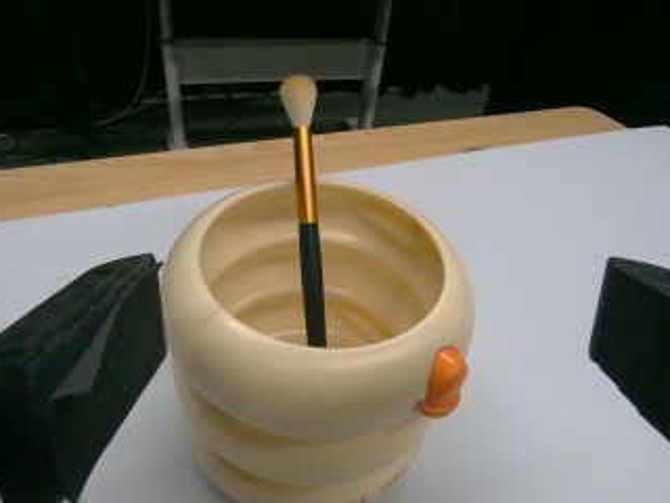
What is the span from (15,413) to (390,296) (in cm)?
15.5

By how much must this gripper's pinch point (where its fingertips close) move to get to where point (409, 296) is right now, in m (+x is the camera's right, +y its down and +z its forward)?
(0.021, 0.011, 0.074)

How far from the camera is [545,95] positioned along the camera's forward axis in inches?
53.03

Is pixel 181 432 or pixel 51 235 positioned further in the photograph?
pixel 51 235

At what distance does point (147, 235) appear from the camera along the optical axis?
28.8cm

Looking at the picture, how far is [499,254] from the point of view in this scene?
31.5 cm

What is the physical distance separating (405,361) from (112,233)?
0.759 feet

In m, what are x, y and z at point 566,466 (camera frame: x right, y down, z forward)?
(0.105, 0.097, 0.205)

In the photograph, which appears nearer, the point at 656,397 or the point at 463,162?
the point at 656,397

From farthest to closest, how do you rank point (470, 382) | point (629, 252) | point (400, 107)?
1. point (400, 107)
2. point (629, 252)
3. point (470, 382)

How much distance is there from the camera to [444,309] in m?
0.13

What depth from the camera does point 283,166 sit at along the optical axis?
0.40 metres

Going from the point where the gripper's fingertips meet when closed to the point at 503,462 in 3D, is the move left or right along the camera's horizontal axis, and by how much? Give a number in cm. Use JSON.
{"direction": "right", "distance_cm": 6.6}

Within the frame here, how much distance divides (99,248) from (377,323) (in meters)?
0.18

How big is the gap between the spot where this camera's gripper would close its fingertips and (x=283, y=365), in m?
0.03

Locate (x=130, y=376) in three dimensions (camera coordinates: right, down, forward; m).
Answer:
(-0.036, 0.022, 0.079)

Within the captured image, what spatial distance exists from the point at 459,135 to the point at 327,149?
15.5 cm

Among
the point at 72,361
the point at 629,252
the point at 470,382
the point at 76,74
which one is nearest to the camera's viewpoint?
the point at 72,361

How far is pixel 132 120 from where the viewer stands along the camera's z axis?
69.48 inches

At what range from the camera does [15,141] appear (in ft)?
5.18

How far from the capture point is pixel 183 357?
0.13 metres

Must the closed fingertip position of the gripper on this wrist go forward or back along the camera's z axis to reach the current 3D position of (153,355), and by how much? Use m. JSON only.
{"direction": "back", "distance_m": 0.026}

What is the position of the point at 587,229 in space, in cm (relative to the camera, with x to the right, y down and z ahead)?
(19.5, -1.7, 35.0)

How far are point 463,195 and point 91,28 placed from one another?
1443 millimetres

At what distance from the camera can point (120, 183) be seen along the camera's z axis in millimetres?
355

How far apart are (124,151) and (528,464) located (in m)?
1.69

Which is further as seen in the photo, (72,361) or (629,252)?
(629,252)
